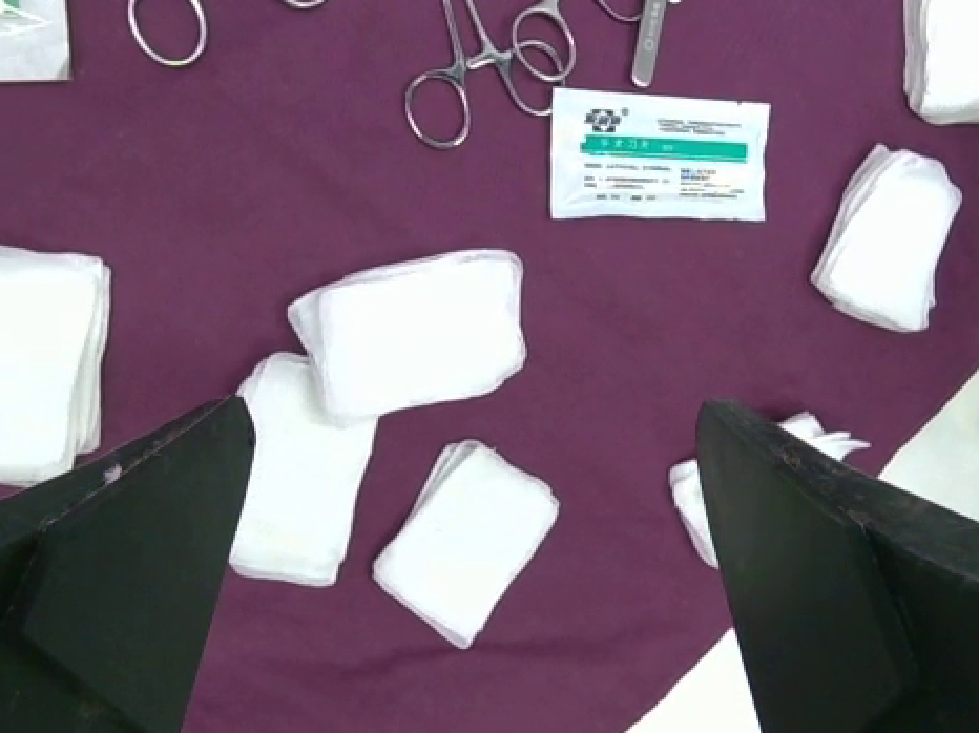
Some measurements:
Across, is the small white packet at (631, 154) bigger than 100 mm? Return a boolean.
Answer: false
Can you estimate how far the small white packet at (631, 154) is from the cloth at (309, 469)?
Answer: around 169 mm
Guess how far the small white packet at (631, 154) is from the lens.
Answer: around 320 mm
